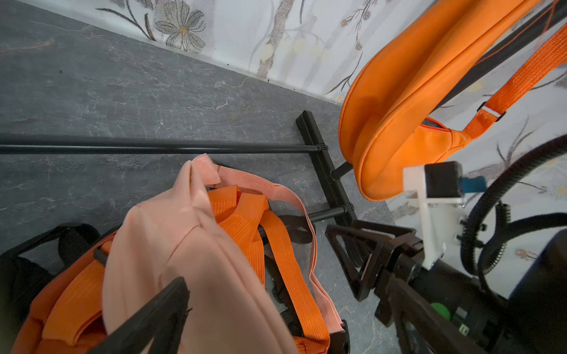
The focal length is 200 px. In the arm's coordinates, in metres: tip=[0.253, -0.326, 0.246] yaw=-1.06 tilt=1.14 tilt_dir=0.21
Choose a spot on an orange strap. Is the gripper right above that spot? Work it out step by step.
Orange strap: pixel (77, 309)
Going straight down, the gripper lands at: (194, 303)
Offset right in the image: about -0.095 m
Offset up in the image: about -0.008 m
Image right, in the arm's axes = (cos(yaw), sin(yaw)) = (cos(-1.06), sin(-1.06)) = (0.489, -0.872)
Image up, in the arm's axes = (-sin(yaw), cos(yaw)) = (0.872, 0.489)
Move = offset right * image right + offset up * image up = -0.095 * (0.489, -0.872) + (-0.008) * (0.872, 0.489) = (-0.053, 0.079) m
Target = tip + move = (0.253, -0.326) + (-0.053, 0.079) = (0.200, -0.247) m
Length of the move = sqrt((-0.053)^2 + 0.079^2) = 0.095 m
Lined up (within 0.02 m)? 0.095 >= 0.02, so no
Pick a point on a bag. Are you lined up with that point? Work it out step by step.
Bag: pixel (392, 109)
Going straight down, the gripper lands at: (194, 303)
Offset right in the image: about 0.096 m
Offset up in the image: about 0.143 m
Image right, in the arm's axes = (cos(yaw), sin(yaw)) = (cos(-1.06), sin(-1.06)) = (0.489, -0.872)
Image up, in the arm's axes = (-sin(yaw), cos(yaw)) = (0.872, 0.489)
Move = offset right * image right + offset up * image up = 0.096 * (0.489, -0.872) + 0.143 * (0.872, 0.489) = (0.172, -0.014) m
Target = tip + move = (0.253, -0.326) + (0.172, -0.014) = (0.425, -0.340) m
Length of the move = sqrt(0.172^2 + (-0.014)^2) = 0.173 m
Lined up (within 0.02 m)? 0.173 >= 0.02, so no
